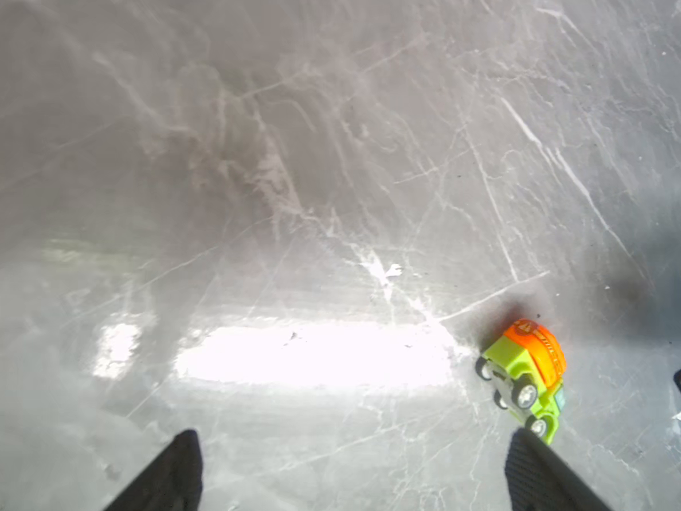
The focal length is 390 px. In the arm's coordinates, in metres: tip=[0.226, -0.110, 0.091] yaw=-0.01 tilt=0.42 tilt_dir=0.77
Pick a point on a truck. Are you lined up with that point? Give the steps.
Truck: at (529, 371)
Where the gripper would land: (297, 321)
Gap right in the image ~ 0.107 m
Gap up in the image ~ -0.028 m
Image right, in the arm's axes = (cos(yaw), sin(yaw)) = (cos(-0.01), sin(-0.01)) = (1.000, -0.010)
Image up, in the arm's axes = (-sin(yaw), cos(yaw)) = (0.010, 1.000)
Move = gap right * image right + gap up * image up = 0.107 * (1.000, -0.010) + (-0.028) * (0.010, 1.000) = (0.107, -0.029) m
Goal = tip + move = (0.226, -0.110) + (0.107, -0.029) = (0.333, -0.139) m
Length of the move = sqrt(0.107**2 + (-0.029)**2) = 0.111 m
Lined up (within 0.02 m)? 0.111 >= 0.02, so no
